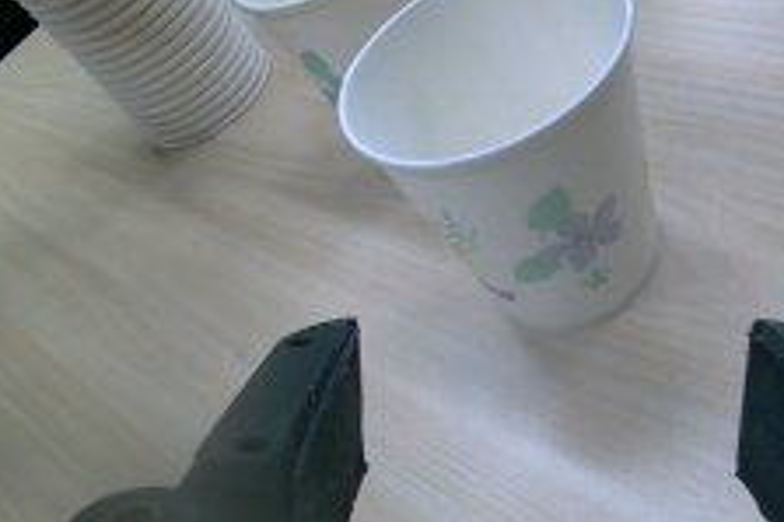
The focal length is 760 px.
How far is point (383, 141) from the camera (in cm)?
19.0
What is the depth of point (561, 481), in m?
0.20
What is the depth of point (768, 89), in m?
0.24
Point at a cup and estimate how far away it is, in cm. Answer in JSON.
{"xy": [488, 89], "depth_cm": 21.0}
